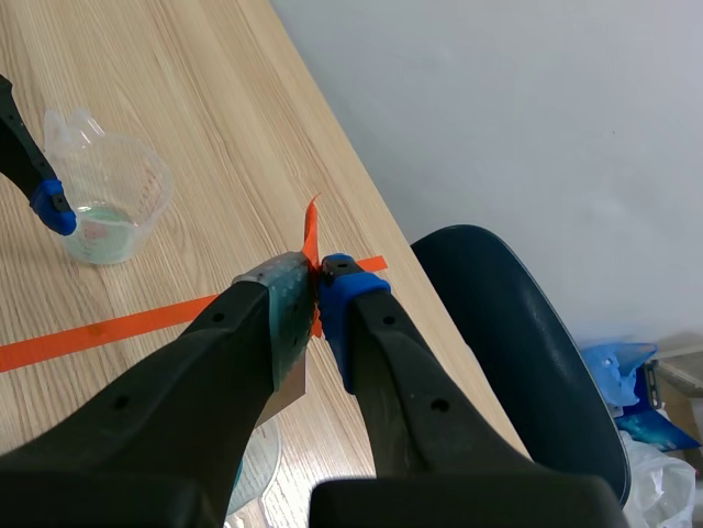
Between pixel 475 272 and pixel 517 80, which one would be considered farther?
pixel 517 80

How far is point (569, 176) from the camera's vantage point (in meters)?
1.12

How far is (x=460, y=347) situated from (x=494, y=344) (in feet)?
0.19

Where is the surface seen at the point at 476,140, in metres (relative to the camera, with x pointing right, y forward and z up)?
(0.290, 1.056, 0.298)

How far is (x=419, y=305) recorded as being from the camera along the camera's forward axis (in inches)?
22.58

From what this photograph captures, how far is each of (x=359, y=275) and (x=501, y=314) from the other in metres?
0.53

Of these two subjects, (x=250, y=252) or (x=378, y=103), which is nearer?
(x=250, y=252)

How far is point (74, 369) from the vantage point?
33.2 centimetres

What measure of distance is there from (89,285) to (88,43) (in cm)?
32.2

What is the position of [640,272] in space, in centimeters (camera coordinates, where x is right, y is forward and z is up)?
(92.4, 139.1, -3.5)

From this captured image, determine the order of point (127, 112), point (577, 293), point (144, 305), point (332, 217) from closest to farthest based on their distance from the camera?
point (144, 305) → point (127, 112) → point (332, 217) → point (577, 293)

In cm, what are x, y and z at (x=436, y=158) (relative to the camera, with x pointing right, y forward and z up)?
(20.3, 111.2, 26.5)

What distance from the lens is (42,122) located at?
0.42m

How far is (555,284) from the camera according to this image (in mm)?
1480

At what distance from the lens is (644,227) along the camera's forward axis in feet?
4.05

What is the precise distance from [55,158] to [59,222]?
225 mm

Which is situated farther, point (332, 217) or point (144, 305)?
point (332, 217)

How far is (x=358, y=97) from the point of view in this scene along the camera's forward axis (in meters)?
0.99

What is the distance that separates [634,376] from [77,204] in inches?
80.60

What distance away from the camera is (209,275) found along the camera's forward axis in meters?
0.44

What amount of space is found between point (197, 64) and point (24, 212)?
317 millimetres

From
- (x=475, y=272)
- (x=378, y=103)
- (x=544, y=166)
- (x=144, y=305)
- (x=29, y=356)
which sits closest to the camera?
(x=29, y=356)

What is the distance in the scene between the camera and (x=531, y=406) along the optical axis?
1.872 feet
